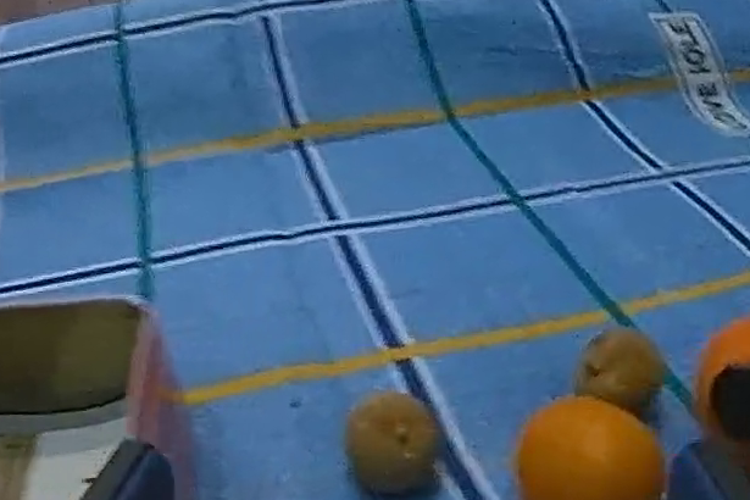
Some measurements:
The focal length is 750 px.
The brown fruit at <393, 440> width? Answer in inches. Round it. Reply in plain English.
The width of the brown fruit at <393, 440> is 1 inch.
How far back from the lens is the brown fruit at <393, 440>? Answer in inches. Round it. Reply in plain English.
The brown fruit at <393, 440> has a depth from the camera of 7 inches.
